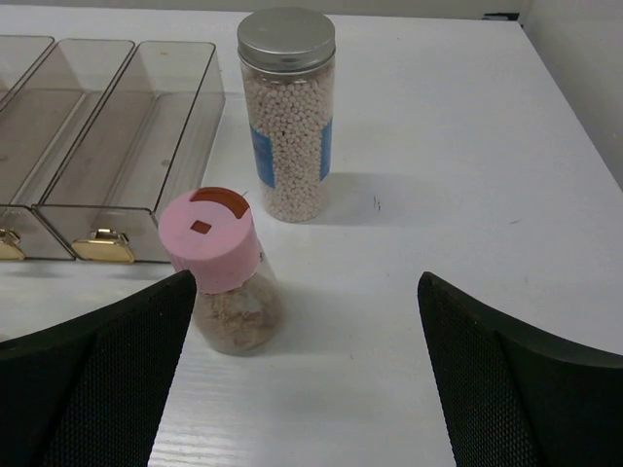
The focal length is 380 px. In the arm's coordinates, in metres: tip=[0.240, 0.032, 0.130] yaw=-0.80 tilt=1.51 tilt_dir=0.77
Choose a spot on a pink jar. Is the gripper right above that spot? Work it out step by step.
Pink jar: pixel (206, 229)
Where the gripper would land: (312, 373)
Error right in the image ≈ -0.049 m
Error up in the image ≈ 0.037 m
Image right, in the arm's axes = (cos(yaw), sin(yaw)) = (cos(-0.80), sin(-0.80)) = (0.697, -0.717)
Image up, in the arm's axes = (-sin(yaw), cos(yaw)) = (0.717, 0.697)
Move = error right × image right + error up × image up = -0.049 × (0.697, -0.717) + 0.037 × (0.717, 0.697) = (-0.008, 0.061) m
Target = tip + move = (0.240, 0.032) + (-0.008, 0.061) = (0.232, 0.093) m
Length of the move = √((-0.008)² + 0.061²) = 0.062 m
Lined up (within 0.02 m)? 0.062 ≥ 0.02, so no
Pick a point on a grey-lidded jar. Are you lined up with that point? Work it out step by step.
Grey-lidded jar: pixel (286, 44)
Where the gripper would land: (312, 373)
Error right in the image ≈ -0.014 m
Error up in the image ≈ 0.133 m
Image right, in the arm's axes = (cos(yaw), sin(yaw)) = (cos(-0.80), sin(-0.80)) = (0.697, -0.717)
Image up, in the arm's axes = (-sin(yaw), cos(yaw)) = (0.717, 0.697)
Move = error right × image right + error up × image up = -0.014 × (0.697, -0.717) + 0.133 × (0.717, 0.697) = (0.086, 0.103) m
Target = tip + move = (0.240, 0.032) + (0.086, 0.103) = (0.326, 0.135) m
Length of the move = √(0.086² + 0.103²) = 0.134 m
Lined up (within 0.02 m)? 0.134 ≥ 0.02, so no
